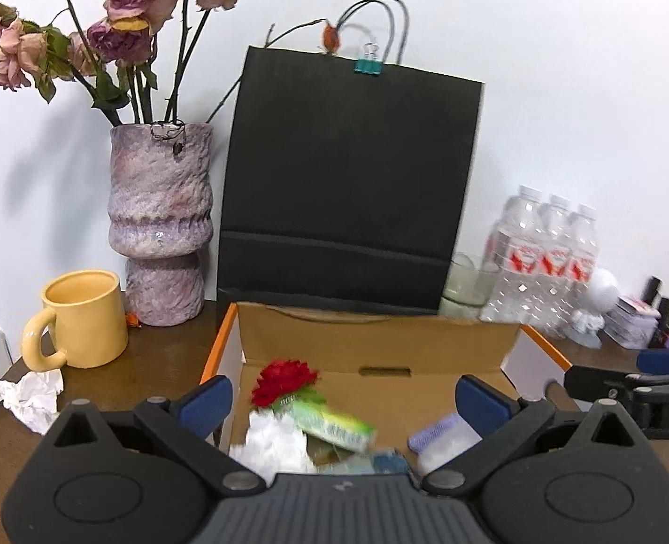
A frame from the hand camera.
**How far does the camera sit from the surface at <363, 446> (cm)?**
~22.4 centimetres

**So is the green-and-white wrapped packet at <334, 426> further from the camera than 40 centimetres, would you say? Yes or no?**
No

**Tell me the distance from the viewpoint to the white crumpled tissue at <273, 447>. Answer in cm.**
~20.1 centimetres

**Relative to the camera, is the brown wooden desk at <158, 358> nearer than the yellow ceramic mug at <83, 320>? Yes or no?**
No

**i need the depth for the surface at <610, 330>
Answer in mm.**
~530 millimetres

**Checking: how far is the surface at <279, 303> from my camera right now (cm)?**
~38.4 centimetres

